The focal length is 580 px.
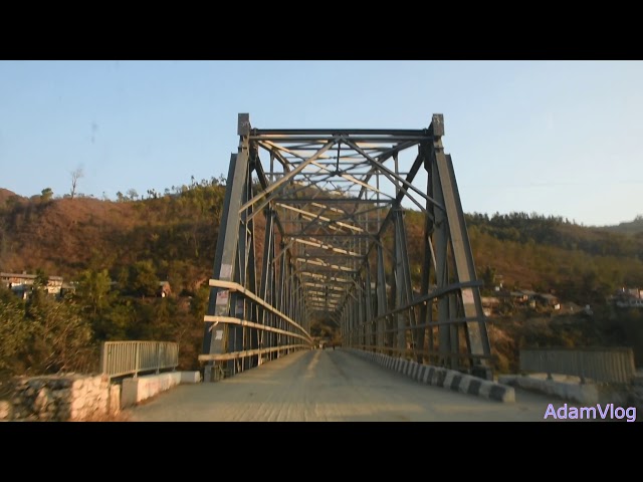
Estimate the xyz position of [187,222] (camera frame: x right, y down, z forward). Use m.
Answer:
(-18.05, -2.50, 78.00)

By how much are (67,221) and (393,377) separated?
68.1 m

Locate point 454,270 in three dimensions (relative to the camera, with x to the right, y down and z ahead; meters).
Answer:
(3.01, 0.67, 13.09)

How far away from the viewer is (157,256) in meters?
69.5

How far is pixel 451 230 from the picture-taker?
13781mm

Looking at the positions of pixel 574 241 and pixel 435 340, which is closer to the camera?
pixel 435 340

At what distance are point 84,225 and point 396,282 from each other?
61862 millimetres

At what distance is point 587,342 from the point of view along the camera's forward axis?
1298 inches

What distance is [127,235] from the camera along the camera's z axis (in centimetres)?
7538

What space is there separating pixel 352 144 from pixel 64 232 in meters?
63.3

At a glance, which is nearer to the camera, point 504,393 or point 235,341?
point 504,393

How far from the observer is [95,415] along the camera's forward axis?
6.53 metres

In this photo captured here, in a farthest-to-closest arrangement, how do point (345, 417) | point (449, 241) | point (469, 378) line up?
point (449, 241), point (469, 378), point (345, 417)

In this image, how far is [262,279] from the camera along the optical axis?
942 inches

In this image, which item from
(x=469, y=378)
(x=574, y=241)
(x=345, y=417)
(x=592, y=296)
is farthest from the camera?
(x=574, y=241)

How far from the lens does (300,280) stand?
51531mm

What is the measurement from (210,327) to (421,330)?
742 cm

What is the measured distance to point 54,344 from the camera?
1945 centimetres

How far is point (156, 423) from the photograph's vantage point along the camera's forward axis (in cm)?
630

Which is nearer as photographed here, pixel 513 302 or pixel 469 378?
pixel 469 378

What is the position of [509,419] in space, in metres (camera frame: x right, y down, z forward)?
(2.21, 2.09, 6.79)

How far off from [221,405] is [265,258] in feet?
53.6

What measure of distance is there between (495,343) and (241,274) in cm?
2303
